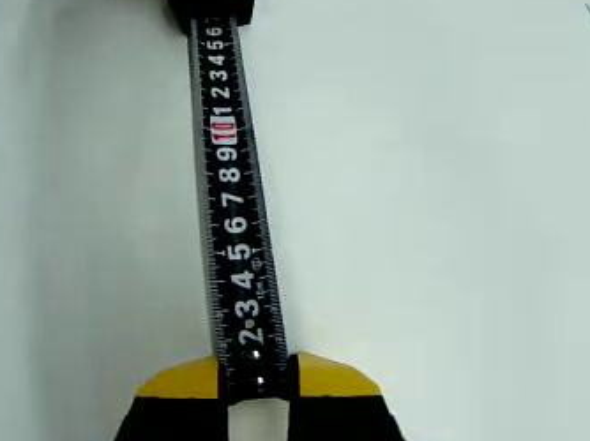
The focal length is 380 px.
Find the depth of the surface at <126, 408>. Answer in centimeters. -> 12.2cm
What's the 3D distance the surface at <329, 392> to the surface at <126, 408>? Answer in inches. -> 3.4in
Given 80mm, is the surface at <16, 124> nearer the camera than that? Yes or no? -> No
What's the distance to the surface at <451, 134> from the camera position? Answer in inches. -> 6.3in
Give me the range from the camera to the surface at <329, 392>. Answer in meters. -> 0.087m
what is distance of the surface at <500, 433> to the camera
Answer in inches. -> 4.8in
